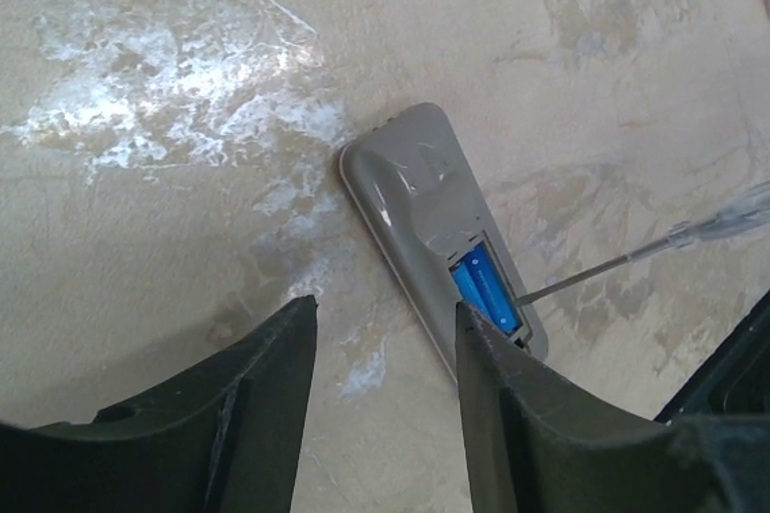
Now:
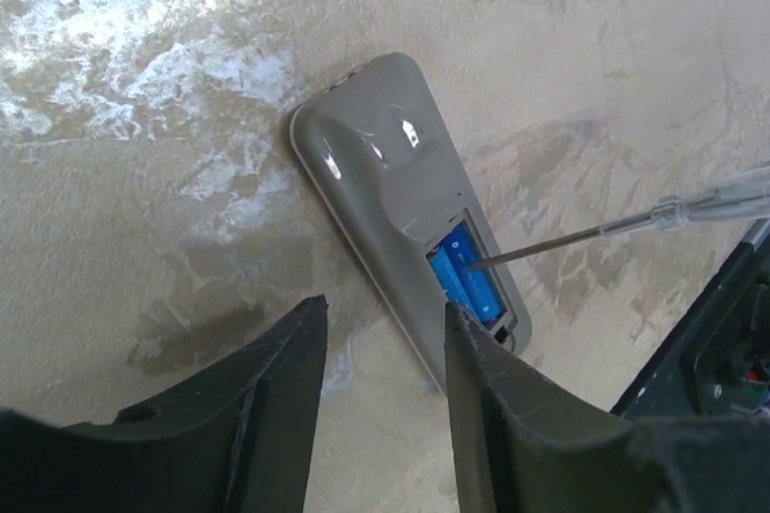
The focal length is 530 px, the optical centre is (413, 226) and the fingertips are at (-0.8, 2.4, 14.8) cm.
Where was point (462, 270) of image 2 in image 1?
[481, 284]
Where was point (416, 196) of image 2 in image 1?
[440, 218]
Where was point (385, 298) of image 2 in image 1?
[415, 306]
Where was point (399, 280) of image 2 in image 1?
[426, 290]
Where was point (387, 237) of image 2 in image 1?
[416, 252]
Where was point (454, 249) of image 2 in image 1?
[473, 266]
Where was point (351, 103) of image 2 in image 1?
[388, 141]
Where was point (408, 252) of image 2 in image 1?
[433, 265]
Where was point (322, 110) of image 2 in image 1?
[365, 147]
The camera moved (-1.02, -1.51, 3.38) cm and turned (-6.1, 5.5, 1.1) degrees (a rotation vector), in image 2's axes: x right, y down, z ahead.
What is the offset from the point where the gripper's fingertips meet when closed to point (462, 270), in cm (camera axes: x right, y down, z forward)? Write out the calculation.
In image 1: (481, 284)
Lens distortion: small
With the camera's turn undone = (481, 284) rotated by (6.1, -5.5, -1.1) degrees = (430, 226)
Parallax in y = 226 - 270 = -44 px
Pixels from centre = 226 - 226 = 0 px
Depth = (focal length * move down - pixels from centre * move ahead) / parallax = (530 * (-1.51) - 0 * 3.38) / (-44) = (-800.3 - 0) / (-44) = -800.3 / (-44) = 18.2 cm
Right of the camera = (x - centre x) * depth / focal length = (462 - 413) * 18.2 / 530 = 1.7 cm
Down from the camera = (y - centre y) * depth / focal length = (270 - 226) * 18.2 / 530 = 1.5 cm
Offset = (right, down, depth) - fingertips = (1.7, 1.5, 18.2) - (-0.8, 2.4, 14.8) = (2.5, -0.9, 3.4) cm
Between the fingers? no
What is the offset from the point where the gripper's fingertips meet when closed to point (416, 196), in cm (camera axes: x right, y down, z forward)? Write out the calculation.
In image 1: (440, 218)
Lens distortion: small
With the camera's turn undone = (440, 218) rotated by (6.1, -5.5, -1.1) degrees = (388, 161)
Parallax in y = 161 - 196 = -35 px
Pixels from centre = 161 - 226 = -65 px
Depth = (focal length * move down - pixels from centre * move ahead) / parallax = (530 * (-1.51) - (-65) * 3.38) / (-35) = (-800.3 - (-219.7)) / (-35) = -580.6 / (-35) = 16.6 cm
Right of the camera = (x - centre x) * depth / focal length = (416 - 413) * 16.6 / 530 = 0.1 cm
Down from the camera = (y - centre y) * depth / focal length = (196 - 226) * 16.6 / 530 = -0.9 cm
Offset = (right, down, depth) - fingertips = (0.1, -0.9, 16.6) - (-0.8, 2.4, 14.8) = (0.9, -3.3, 1.8) cm
Between the fingers? no
